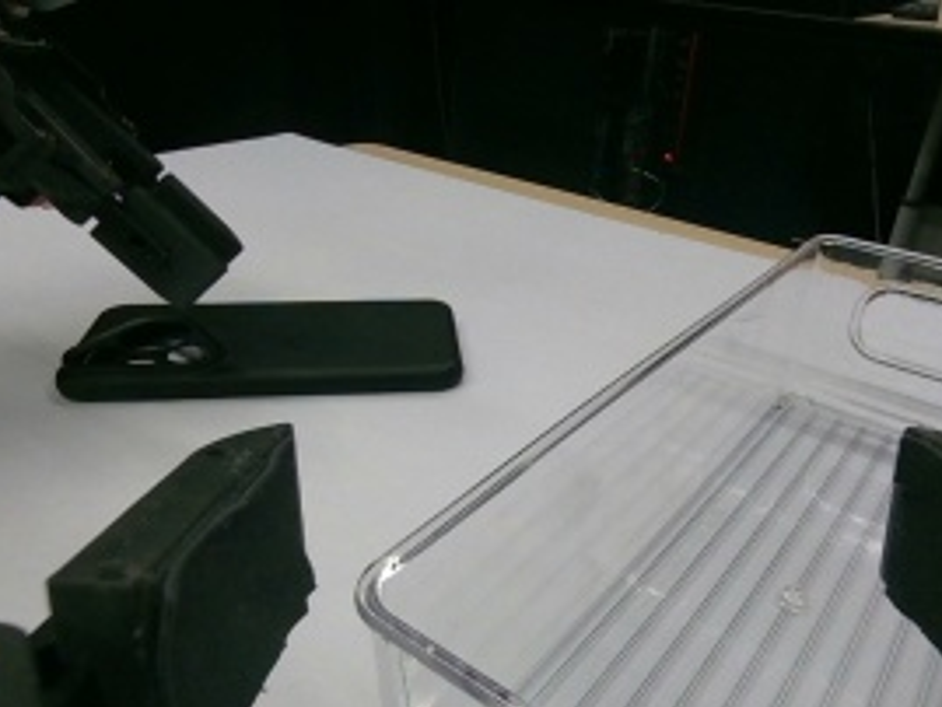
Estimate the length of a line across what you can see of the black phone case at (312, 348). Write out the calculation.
Physical size: about 16.0 cm
Endpoints: (64, 354), (456, 346)
Apparent size = sqrt((456 - 64)^2 + (354 - 346)^2) = 392 px
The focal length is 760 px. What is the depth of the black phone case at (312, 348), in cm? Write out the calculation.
Distance = focal length * physical size / apparent size = 760 * 16.0 / 392 = 31.0 cm
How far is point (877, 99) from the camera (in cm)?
164.9
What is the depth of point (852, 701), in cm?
19.8
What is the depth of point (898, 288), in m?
0.29
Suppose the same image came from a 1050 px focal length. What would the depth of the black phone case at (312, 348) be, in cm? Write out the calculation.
Distance = focal length * physical size / apparent size = 1050 * 16.0 / 392 = 42.9 cm
